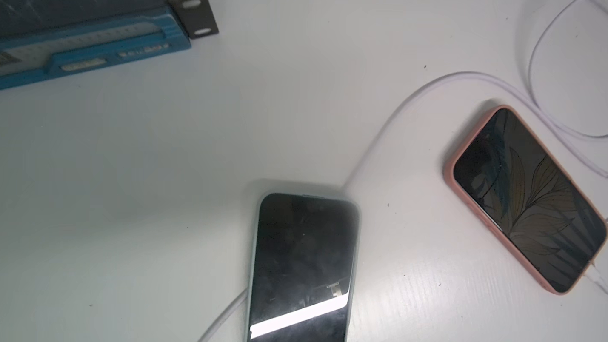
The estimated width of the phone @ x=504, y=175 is 77 mm.
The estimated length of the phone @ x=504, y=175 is 148 mm.
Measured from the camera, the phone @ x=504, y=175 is 223 mm away.
